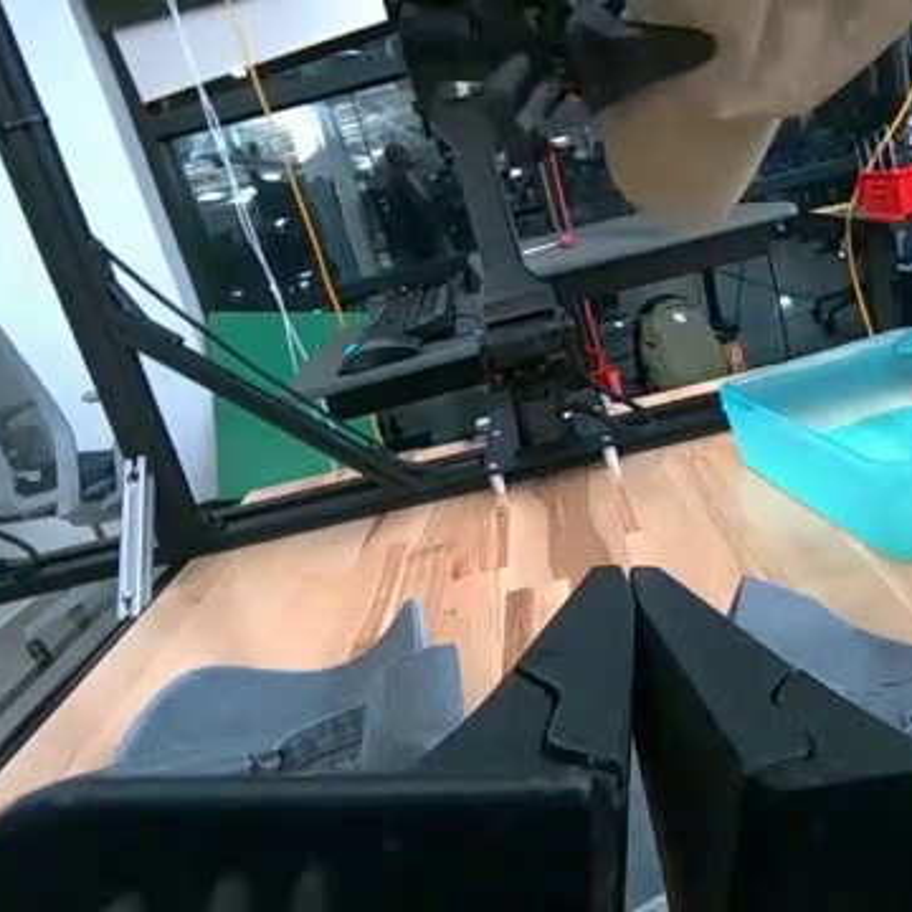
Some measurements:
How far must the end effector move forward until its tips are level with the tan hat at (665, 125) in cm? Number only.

42.6

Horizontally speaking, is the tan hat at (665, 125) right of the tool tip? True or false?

True.

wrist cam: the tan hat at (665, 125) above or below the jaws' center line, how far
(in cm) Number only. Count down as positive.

-6.9

